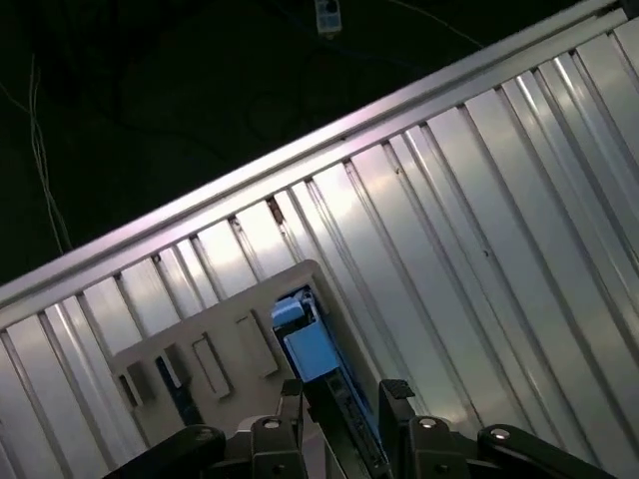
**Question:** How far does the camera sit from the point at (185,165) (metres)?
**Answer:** Along the camera's viewing axis, the point at (185,165) is 1.21 meters out.

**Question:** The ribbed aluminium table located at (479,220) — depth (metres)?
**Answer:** Relative to the camera, the ribbed aluminium table located at (479,220) sits at a depth of 0.37 meters.

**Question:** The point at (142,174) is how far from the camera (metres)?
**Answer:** Seen from the camera, the point at (142,174) lies at a depth of 1.21 meters.

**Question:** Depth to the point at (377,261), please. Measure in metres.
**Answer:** The point at (377,261) has a depth from the camera of 0.37 meters.

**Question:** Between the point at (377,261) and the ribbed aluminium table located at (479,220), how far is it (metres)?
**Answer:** The vector from the ribbed aluminium table located at (479,220) to the point at (377,261) has a length of 0.10 meters.

